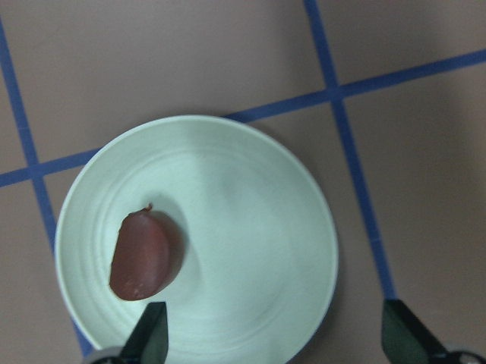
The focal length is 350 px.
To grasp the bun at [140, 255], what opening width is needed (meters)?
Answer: About 0.047 m, judging by the image.
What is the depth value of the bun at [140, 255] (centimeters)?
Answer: Estimated at 23.2 cm.
